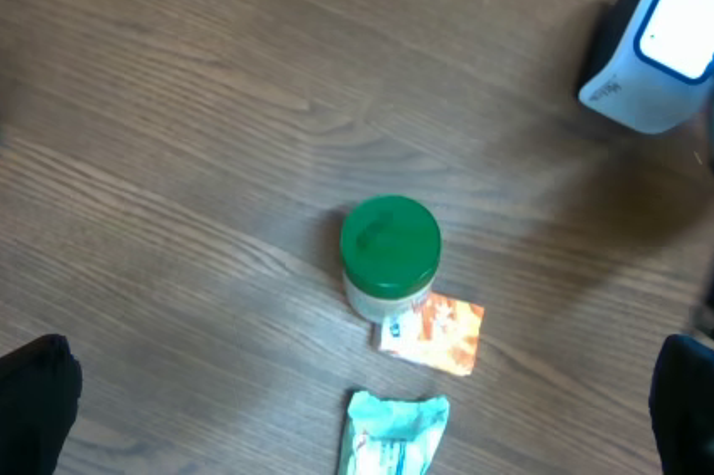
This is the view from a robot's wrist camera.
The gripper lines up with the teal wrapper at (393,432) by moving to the right.
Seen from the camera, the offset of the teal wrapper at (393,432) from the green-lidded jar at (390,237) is 6 mm right, 143 mm down and 32 mm forward.
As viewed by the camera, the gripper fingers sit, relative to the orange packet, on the left.
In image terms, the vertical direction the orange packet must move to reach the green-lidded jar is up.
